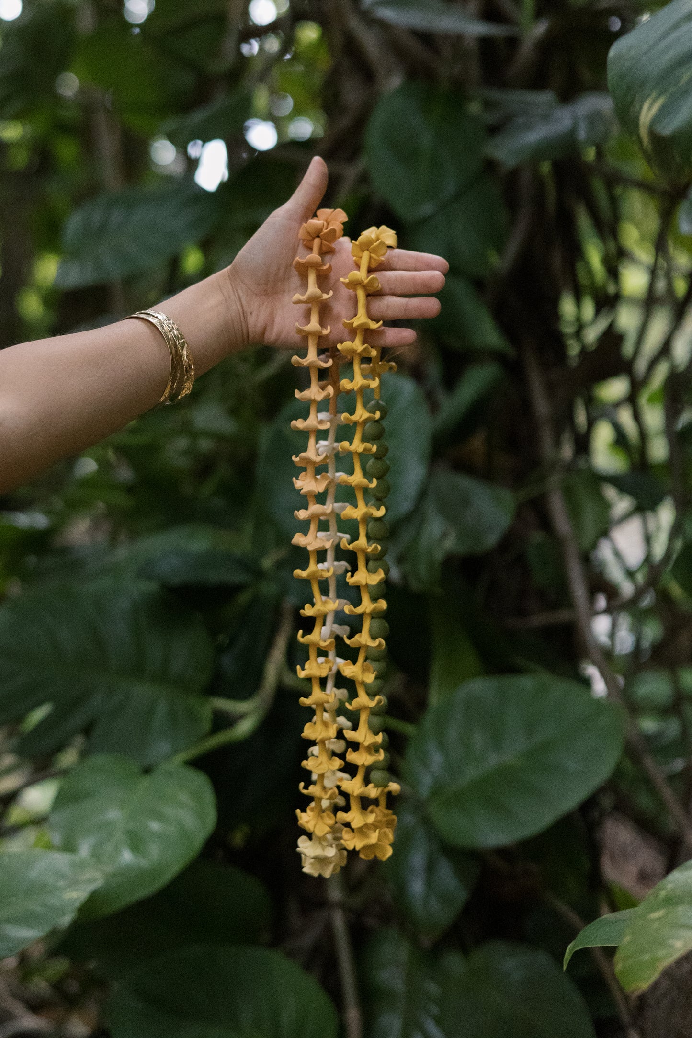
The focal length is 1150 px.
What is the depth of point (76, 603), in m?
1.22
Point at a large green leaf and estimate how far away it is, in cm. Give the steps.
Pixel: (512, 756)
Opposite edges: (414, 789), (619, 718)
Apparent span = √((619 - 414)² + (789 - 718)²) = 217 px
True span ≈ 20.2 cm
Distance = focal length · true span / apparent span = 1150 · 20.2 / 217 = 107.1 cm
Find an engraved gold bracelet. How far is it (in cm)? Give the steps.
Pixel: (176, 356)
Opposite edges: (159, 311), (185, 395)
Apparent span = √((185 - 159)² + (395 - 311)²) = 88 px
True span ≈ 7.2 cm
Distance = focal length · true span / apparent span = 1150 · 7.2 / 88 = 94.1 cm
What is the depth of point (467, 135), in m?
1.30
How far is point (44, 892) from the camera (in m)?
0.88
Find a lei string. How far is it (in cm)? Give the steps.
Pixel: (316, 541)
Opposite edges: (322, 209), (322, 873)
Apparent span = 873 - 209 = 664 px
True span ≈ 48.2 cm
Distance = focal length · true span / apparent span = 1150 · 48.2 / 664 = 83.5 cm
